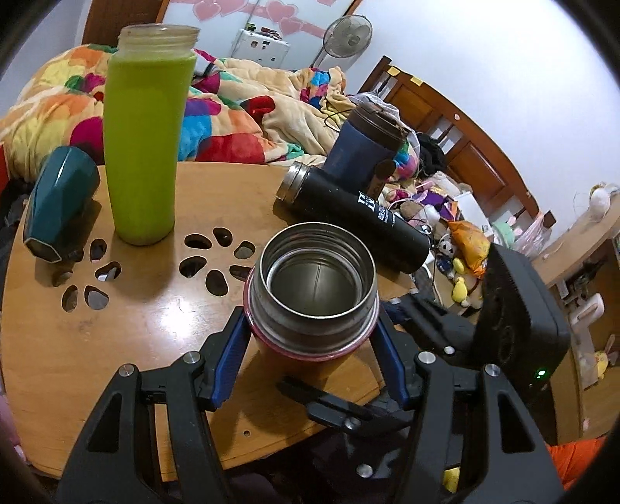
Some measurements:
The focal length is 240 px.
How far are the point at (x=371, y=247) and the point at (x=381, y=68) from each other? (Unit: cm) Number only. -> 166.8
Tell me the distance between the point at (x=352, y=70) and the point at (x=412, y=119). (Unit: cm) Number only. -> 79.7
what's the gap in depth from the point at (x=371, y=247) to the point at (x=381, y=68)
(Unit: cm) Number only. -> 97.5
What's the depth to the point at (x=235, y=443)? (Unit: cm) Number only. -> 12.5
